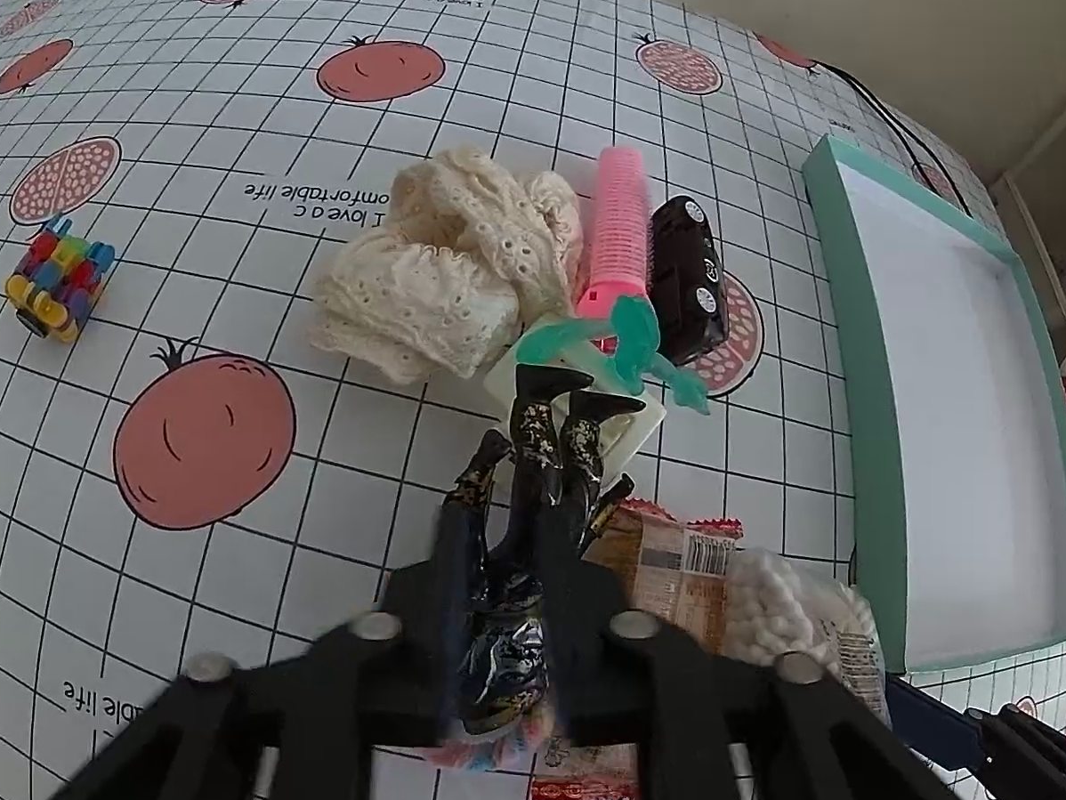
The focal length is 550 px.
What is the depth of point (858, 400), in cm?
22.9
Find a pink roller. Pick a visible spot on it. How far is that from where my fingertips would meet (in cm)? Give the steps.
Where the fingertips would meet: at (494, 534), depth ≈ 13.1 cm
Pink roller: at (620, 202), depth ≈ 23.0 cm
Forward = object depth - fingertip depth = 23.0 - 13.1 = 9.9 cm
Right of the fingertips ≈ 5.6 cm
Down from the fingertips ≈ -11.9 cm
Total distance = sqrt(forward^2 + right^2 + down^2) = sqrt(9.9^2 + 5.6^2 + (-11.9)^2) = 16.5 cm
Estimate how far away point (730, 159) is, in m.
0.297
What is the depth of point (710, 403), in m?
0.218
